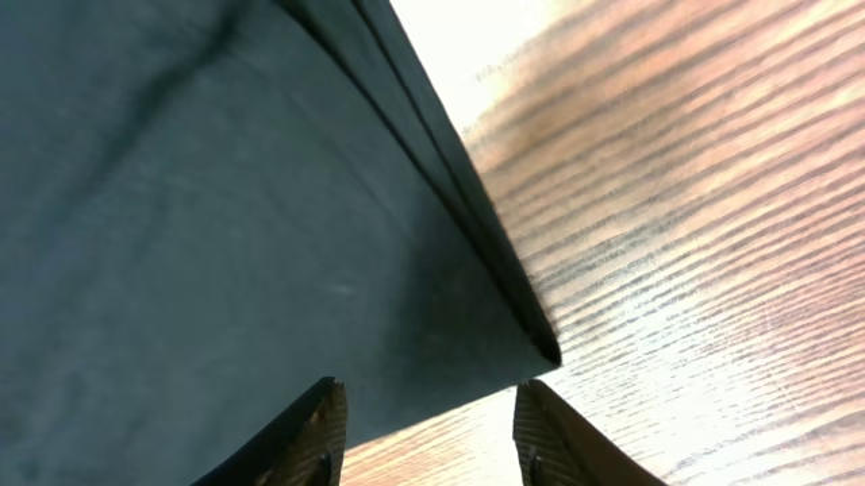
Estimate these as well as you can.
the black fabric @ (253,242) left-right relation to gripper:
Left
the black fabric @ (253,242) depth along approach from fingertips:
8 cm
